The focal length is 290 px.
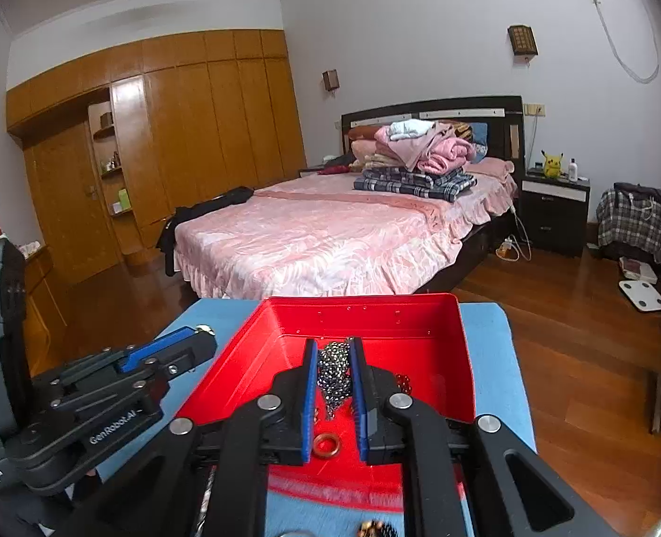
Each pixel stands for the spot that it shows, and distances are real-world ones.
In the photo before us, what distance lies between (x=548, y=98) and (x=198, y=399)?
2383 millimetres

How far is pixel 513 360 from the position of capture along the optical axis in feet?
0.921

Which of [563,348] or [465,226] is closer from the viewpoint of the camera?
[563,348]

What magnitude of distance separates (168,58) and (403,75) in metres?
2.480

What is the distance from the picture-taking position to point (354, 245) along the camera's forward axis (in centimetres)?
86.7

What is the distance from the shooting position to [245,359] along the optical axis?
12.45 inches

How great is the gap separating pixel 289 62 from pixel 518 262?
356.9 centimetres

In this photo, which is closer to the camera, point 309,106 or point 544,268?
point 544,268

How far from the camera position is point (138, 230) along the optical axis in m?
2.562

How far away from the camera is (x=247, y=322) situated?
1.086 ft

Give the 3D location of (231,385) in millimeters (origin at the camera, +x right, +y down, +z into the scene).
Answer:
(-109, 128, 286)

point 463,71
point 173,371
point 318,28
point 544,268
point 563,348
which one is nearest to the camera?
point 173,371

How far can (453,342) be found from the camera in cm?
27.6

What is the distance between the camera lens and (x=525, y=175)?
1.460 m

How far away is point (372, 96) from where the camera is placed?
2.506 m

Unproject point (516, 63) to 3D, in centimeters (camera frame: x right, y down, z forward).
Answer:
(134.4, -149.6, 136.8)

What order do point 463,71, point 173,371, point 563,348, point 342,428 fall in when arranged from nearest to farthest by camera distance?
point 173,371 < point 342,428 < point 563,348 < point 463,71

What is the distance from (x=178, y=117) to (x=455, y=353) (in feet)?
10.886

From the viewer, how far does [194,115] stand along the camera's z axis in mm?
2602

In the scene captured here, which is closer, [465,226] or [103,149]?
[465,226]

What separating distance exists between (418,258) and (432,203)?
0.294m

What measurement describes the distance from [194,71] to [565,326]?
3815 millimetres

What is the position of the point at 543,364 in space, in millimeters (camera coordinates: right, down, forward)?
(764, 341, 791)
